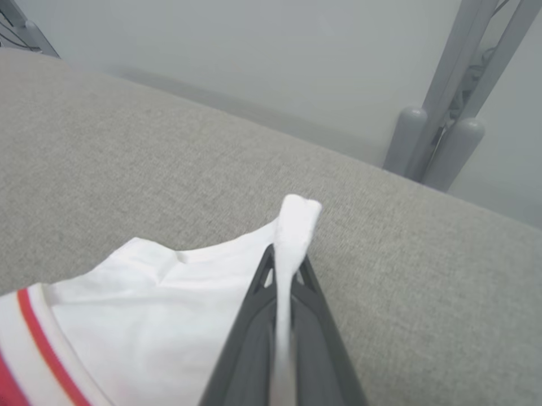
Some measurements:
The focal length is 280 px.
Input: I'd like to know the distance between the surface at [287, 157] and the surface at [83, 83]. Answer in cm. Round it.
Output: around 24 centimeters
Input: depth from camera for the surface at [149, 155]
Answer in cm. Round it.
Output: around 21 centimeters
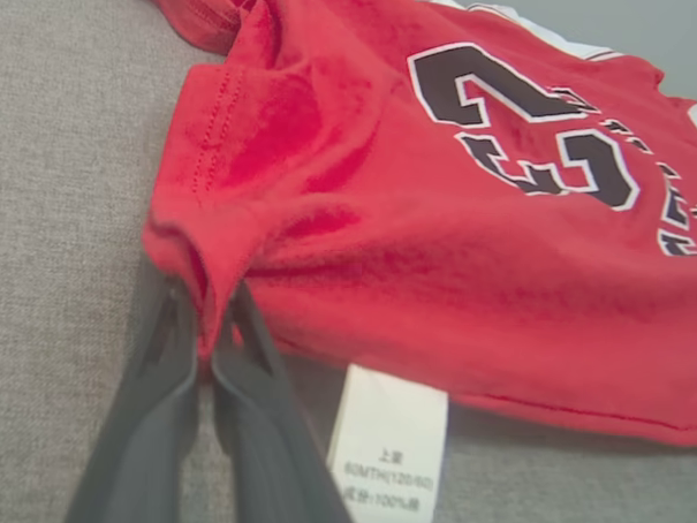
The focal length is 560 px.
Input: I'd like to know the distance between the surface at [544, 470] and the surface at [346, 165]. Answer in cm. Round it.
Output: around 11 centimeters
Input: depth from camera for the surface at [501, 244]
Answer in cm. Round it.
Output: around 16 centimeters
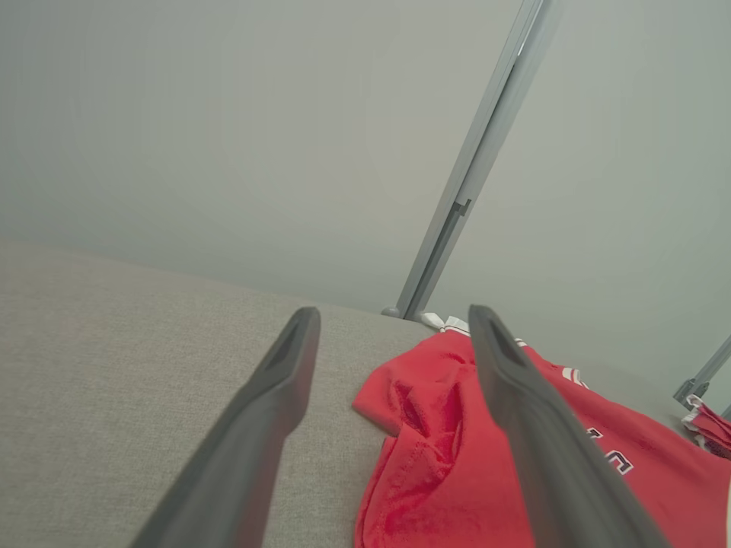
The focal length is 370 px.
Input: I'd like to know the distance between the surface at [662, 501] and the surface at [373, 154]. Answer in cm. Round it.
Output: around 59 centimeters
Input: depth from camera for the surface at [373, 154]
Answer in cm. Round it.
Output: around 65 centimeters
